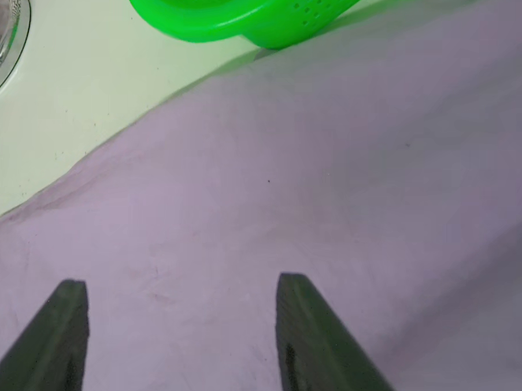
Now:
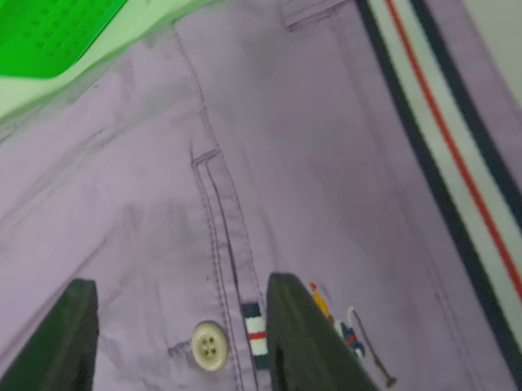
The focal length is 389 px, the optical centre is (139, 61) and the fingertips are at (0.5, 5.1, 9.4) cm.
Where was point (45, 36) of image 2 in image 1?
[315, 2]
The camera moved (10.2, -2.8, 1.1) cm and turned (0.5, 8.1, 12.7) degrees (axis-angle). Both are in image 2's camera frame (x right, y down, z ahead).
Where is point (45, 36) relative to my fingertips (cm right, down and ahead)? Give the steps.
In image 1: (315, 2)
Lens distortion: small
Corrected for the turn = (315, 2) rotated by (-0.5, -8.1, -12.7) degrees = (237, -21)
Parallax in x = 237 - 45 = 192 px
Pixels from centre = 237 - 139 = 98 px
Depth = (focal length * move right - pixels from centre * move ahead) / parallax = (389 * 10.2 - 98 * 1.1) / 192 = (3967.8 - 107.8) / 192 = 3860 / 192 = 20.1 cm
Right of the camera = (x - centre x) * depth / focal length = (45 - 139) * 20.1 / 389 = -4.9 cm
Down from the camera = (y - centre y) * depth / focal length = (36 - 61) * 20.1 / 389 = -1.3 cm
Offset = (right, down, depth) - fingertips = (-4.9, -1.3, 20.1) - (0.5, 5.1, 9.4) = (-5.4, -6.4, 10.7) cm
If I closed now, would that point be between the fingertips? no
